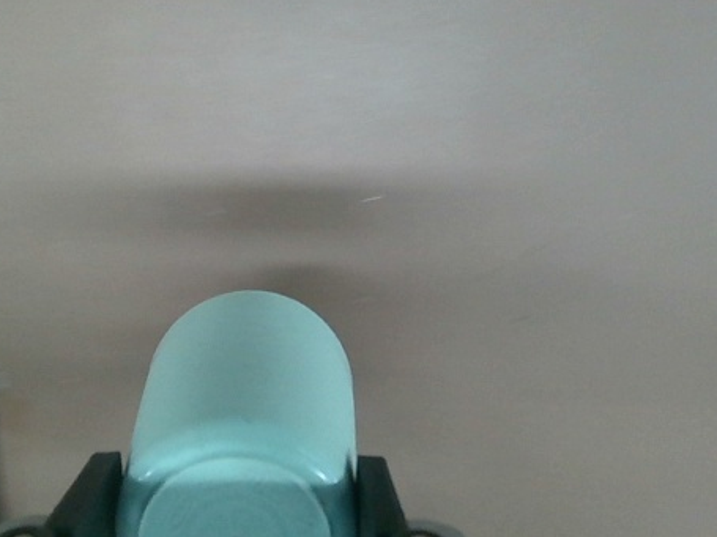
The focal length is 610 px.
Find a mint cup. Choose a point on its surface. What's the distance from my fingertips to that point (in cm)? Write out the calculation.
Where the fingertips would meet: at (242, 485), depth ≈ 16.4 cm
Mint cup: at (235, 509), depth ≈ 13.5 cm
Forward = object depth − fingertip depth = 13.5 − 16.4 = -2.9 cm
Right of the fingertips ≈ 0.0 cm
Down from the fingertips ≈ -0.5 cm
Straight-line distance = √(forward² + right² + down²) = √((-2.9)² + 0.0² + (-0.5)²) = 2.9 cm
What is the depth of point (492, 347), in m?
0.352
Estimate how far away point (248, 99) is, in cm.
32.7
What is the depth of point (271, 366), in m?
0.164
